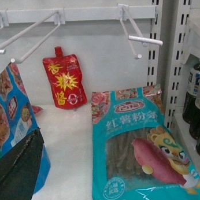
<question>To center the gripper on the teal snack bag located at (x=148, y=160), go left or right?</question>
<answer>right</answer>
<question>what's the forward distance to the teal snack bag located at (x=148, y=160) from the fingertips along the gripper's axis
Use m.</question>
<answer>0.231 m</answer>
